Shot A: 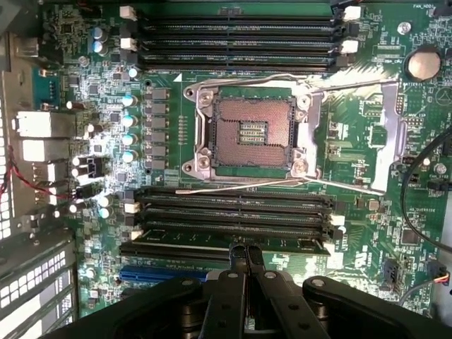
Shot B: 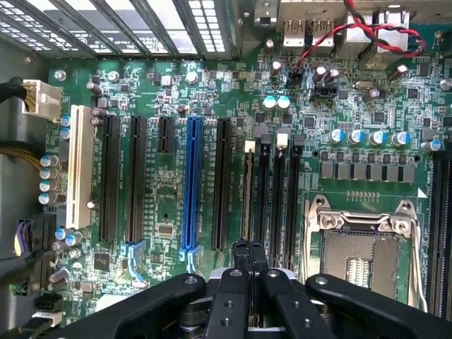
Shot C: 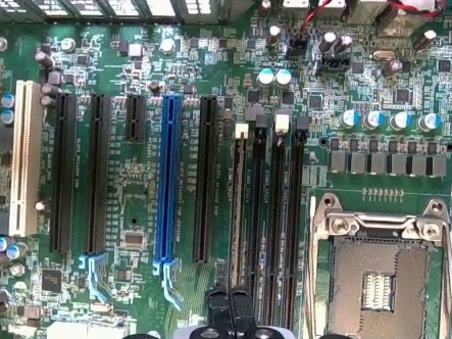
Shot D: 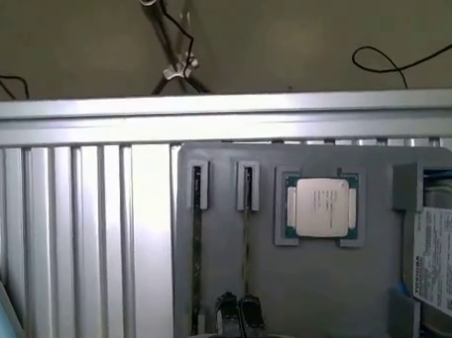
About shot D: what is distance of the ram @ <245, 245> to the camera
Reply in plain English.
Roughly 0.289 metres.
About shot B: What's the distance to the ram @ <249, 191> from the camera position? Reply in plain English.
0.189 metres.
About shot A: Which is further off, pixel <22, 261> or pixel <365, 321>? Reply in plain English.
That's pixel <22, 261>.
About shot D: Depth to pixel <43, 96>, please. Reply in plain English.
I'd estimate 1.153 metres.
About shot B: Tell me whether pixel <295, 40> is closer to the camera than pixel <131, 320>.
no
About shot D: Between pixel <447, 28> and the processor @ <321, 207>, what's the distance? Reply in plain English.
~1.175 metres
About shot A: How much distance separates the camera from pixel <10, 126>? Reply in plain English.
It's roughly 0.185 metres from the lens.
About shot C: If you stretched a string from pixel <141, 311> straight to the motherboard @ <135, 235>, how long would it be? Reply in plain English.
Straight line: 0.043 metres.
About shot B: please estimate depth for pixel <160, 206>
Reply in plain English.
About 0.200 metres from the camera.
